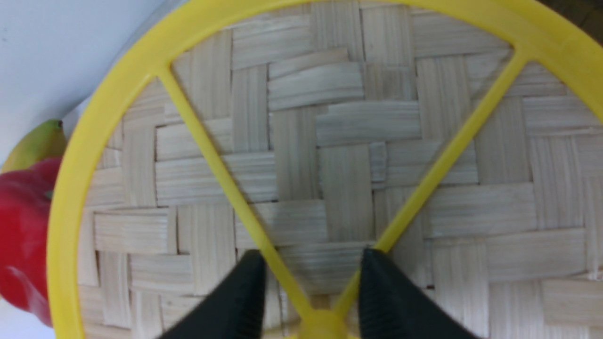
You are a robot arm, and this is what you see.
camera-to-surface at [97, 322] distance - 13 centimeters
larger camera distance the surface at [89, 149] or the surface at [391, 142] - the surface at [89, 149]
distance the surface at [89, 149] to the surface at [322, 119] - 7 centimeters
